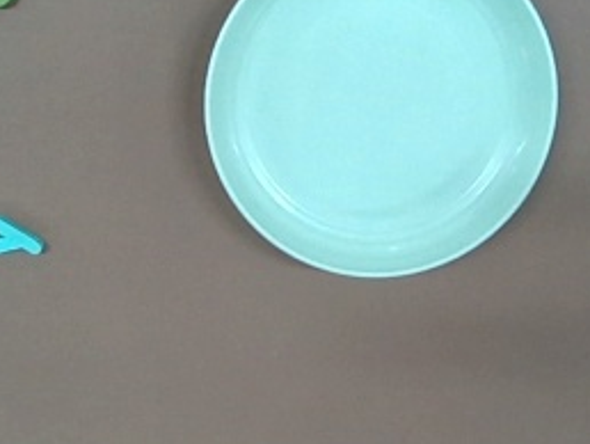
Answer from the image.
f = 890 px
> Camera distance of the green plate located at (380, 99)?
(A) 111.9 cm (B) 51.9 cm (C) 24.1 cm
(B)
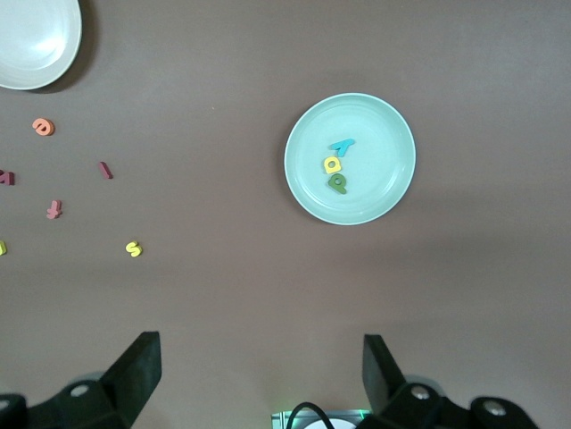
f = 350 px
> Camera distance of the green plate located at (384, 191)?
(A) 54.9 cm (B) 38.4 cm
(A)
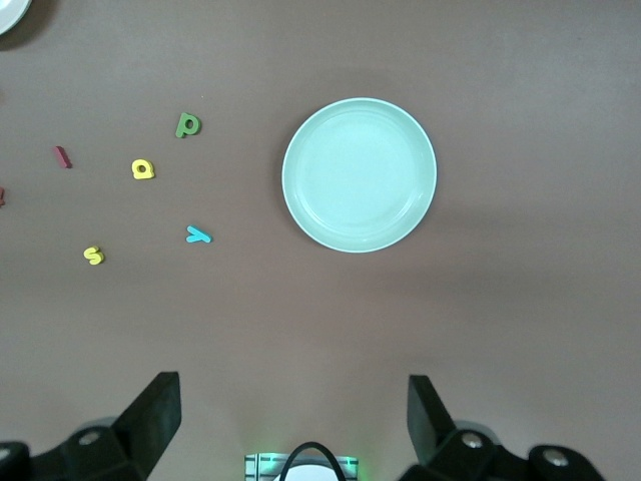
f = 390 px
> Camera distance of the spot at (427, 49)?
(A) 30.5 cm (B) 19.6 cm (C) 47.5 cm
(C)
